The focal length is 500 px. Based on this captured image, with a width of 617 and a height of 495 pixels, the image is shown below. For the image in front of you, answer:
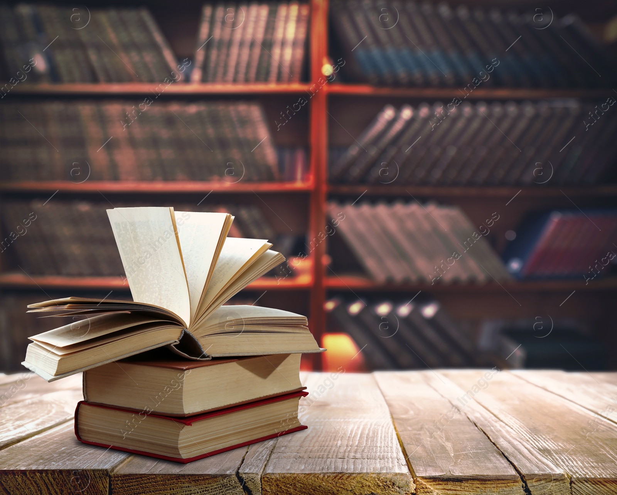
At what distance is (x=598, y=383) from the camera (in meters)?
0.87

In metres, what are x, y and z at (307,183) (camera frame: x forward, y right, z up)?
(2.18, 0.00, 0.28)

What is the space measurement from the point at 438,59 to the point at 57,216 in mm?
1749

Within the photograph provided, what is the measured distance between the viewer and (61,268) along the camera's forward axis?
7.04 feet

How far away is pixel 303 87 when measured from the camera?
2115 mm

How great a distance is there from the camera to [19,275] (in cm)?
222

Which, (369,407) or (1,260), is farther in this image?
(1,260)

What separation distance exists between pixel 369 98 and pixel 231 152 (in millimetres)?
753

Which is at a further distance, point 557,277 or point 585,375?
point 557,277

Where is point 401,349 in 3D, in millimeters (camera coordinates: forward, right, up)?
(2084, 387, -425)

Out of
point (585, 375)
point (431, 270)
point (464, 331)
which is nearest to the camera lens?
point (585, 375)

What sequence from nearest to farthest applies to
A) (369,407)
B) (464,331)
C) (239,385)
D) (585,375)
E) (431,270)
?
(239,385)
(369,407)
(585,375)
(431,270)
(464,331)

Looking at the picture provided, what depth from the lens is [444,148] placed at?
6.94 ft

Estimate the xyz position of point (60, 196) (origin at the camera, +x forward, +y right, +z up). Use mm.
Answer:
(2320, -1152, 239)

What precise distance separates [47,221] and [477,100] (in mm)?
1966

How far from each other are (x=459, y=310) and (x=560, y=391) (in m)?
1.74

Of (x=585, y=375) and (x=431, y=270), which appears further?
(x=431, y=270)

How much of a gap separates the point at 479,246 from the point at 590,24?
4.30 feet

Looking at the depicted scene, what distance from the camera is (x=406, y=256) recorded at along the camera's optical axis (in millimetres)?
2117

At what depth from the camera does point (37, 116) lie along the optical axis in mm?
2104

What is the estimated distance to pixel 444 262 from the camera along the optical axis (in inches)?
83.1

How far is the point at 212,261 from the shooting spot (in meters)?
0.58

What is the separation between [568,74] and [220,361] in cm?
219
